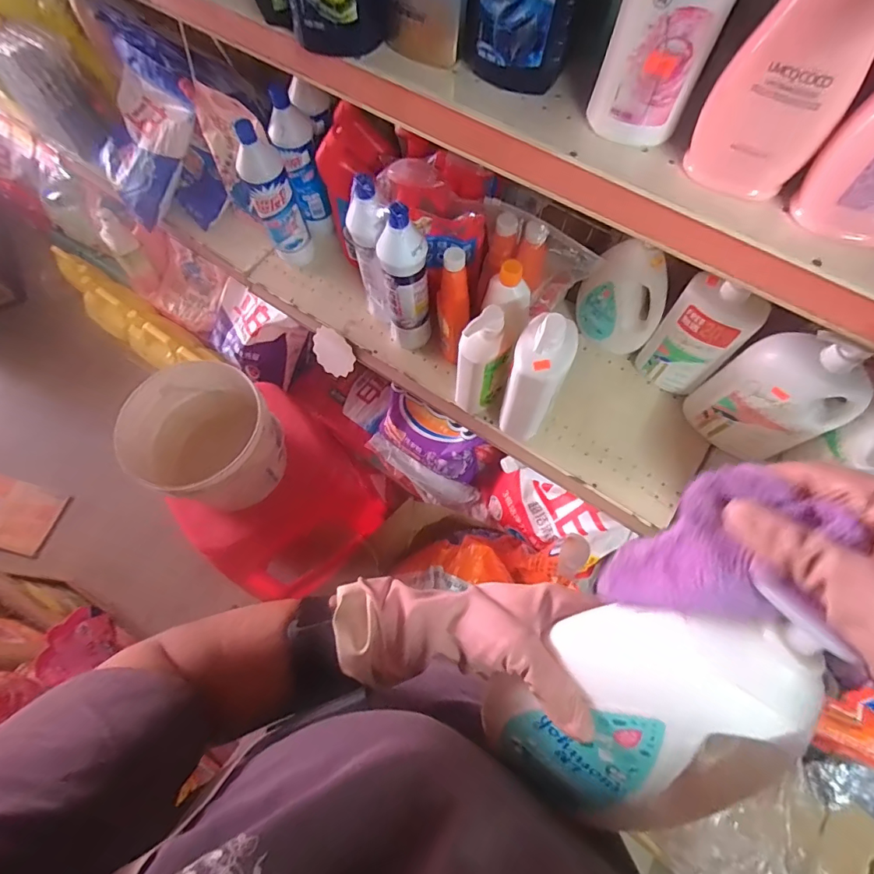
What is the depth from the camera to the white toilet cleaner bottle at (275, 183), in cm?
76.9
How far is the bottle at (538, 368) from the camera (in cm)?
65.3
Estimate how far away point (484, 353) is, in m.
0.665
